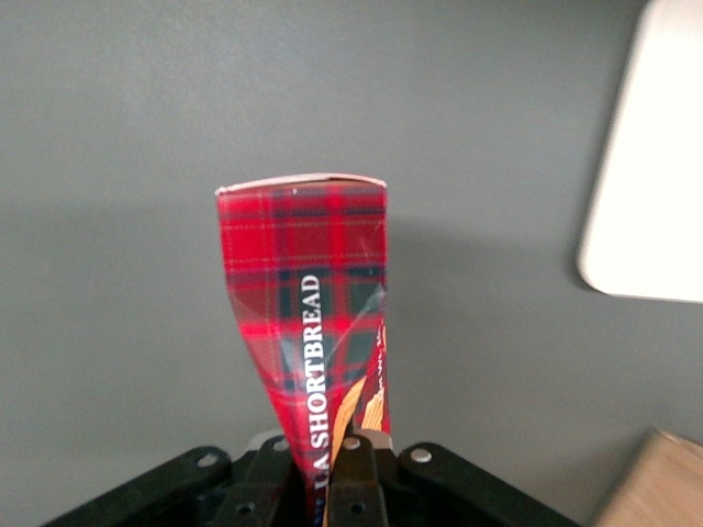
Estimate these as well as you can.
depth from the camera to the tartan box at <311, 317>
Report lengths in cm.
About 9.8 cm.

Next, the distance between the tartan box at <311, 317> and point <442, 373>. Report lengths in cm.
About 35.1 cm.

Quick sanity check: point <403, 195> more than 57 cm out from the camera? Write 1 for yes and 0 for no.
0

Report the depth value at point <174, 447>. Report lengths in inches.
About 16.4 in.

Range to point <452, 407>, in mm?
About 435 mm.

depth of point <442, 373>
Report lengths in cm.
About 42.3 cm.

